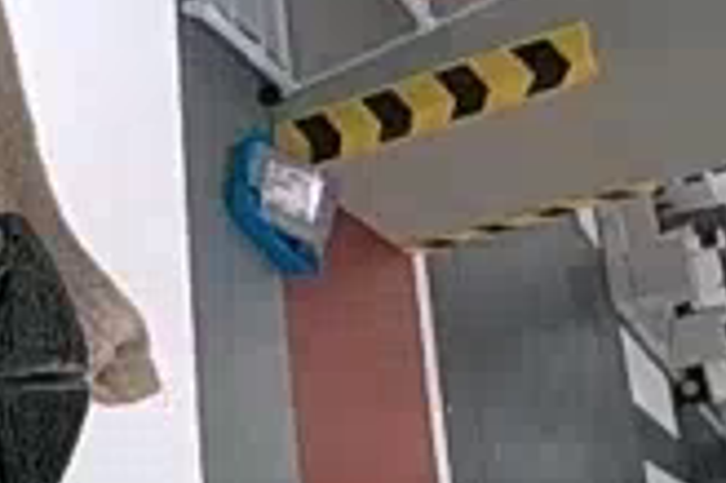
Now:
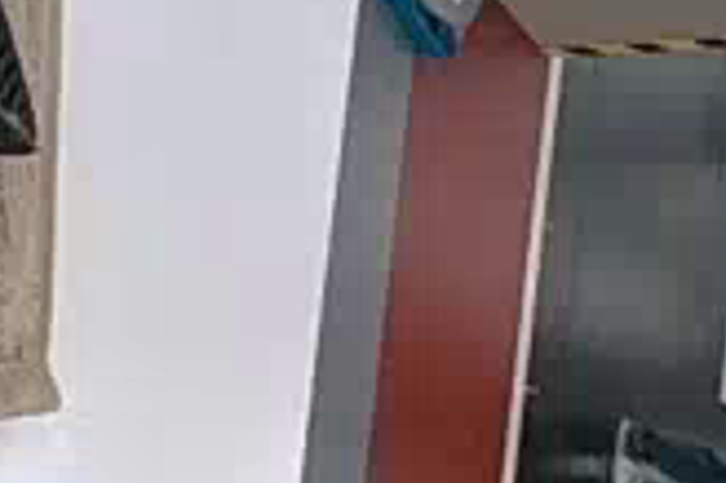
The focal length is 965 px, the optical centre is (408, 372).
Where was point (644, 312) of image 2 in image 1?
[560, 471]
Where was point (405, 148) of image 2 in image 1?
[291, 362]
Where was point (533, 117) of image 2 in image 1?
[408, 311]
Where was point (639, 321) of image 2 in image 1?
[558, 480]
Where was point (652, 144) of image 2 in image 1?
[527, 314]
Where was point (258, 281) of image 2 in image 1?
[134, 457]
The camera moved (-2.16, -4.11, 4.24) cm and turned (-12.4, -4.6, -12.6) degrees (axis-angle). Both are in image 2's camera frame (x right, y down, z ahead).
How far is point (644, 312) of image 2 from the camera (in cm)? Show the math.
Match in image 1: (560, 471)
Lens distortion: small
Corrected for the turn = (560, 471) rotated by (12.4, 4.6, 12.6) degrees = (637, 303)
Shift in y = 303 - 312 = -9 px, too small to triangulate
Depth by eye ≈ 420.9 cm
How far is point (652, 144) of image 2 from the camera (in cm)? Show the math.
Match in image 1: (527, 314)
Lens distortion: small
Corrected for the turn = (527, 314) rotated by (12.4, 4.6, 12.6) degrees = (646, 136)
Shift in y = 136 - 144 = -8 px, too small to triangulate
Depth by eye ≈ 410.7 cm
